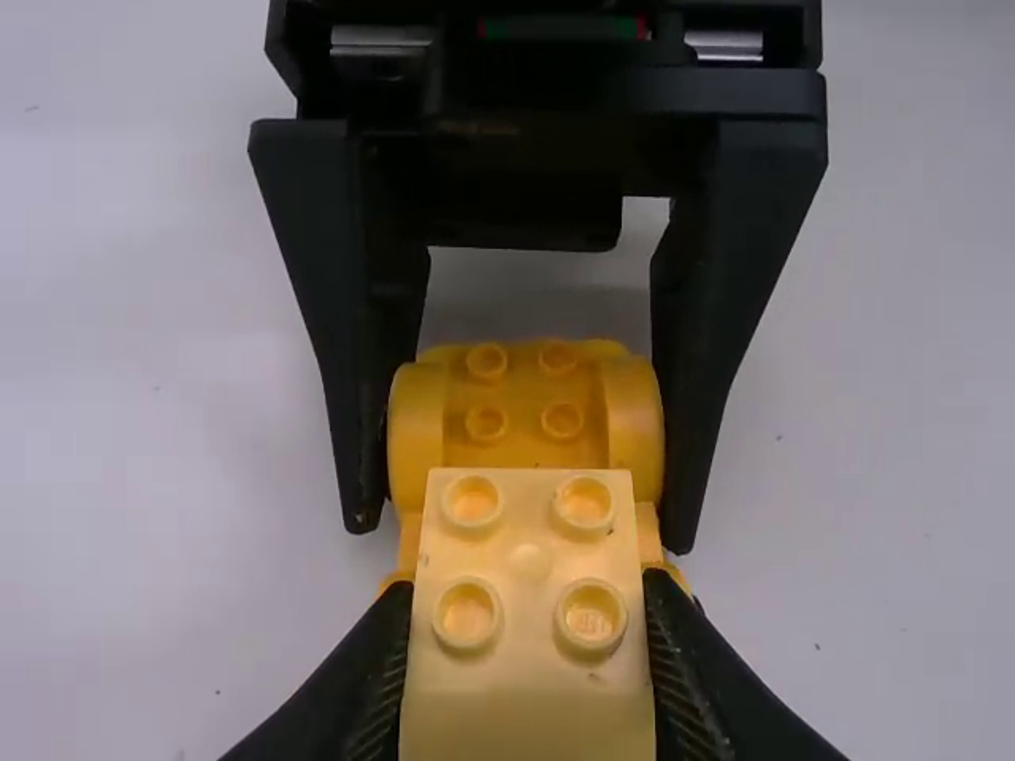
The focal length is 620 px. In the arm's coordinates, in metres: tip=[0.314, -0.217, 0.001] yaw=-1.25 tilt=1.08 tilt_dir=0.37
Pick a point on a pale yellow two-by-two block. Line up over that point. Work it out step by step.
Pale yellow two-by-two block: pixel (527, 698)
Spot straight below the gripper: (524, 611)
Gap right in the image: about 0.002 m
Gap up in the image: about -0.014 m
Image right, in the arm's axes = (cos(yaw), sin(yaw)) = (cos(-1.25), sin(-1.25)) = (0.315, -0.949)
Image up, in the arm's axes = (-sin(yaw), cos(yaw)) = (0.949, 0.315)
Move = gap right * image right + gap up * image up = 0.002 * (0.315, -0.949) + (-0.014) * (0.949, 0.315) = (-0.013, -0.006) m
Target = tip + move = (0.314, -0.217) + (-0.013, -0.006) = (0.301, -0.223) m
Distance to move = sqrt((-0.013)^2 + (-0.006)^2) = 0.014 m
Lined up before the move (within 0.02 m)? 0.014 < 0.02, so yes
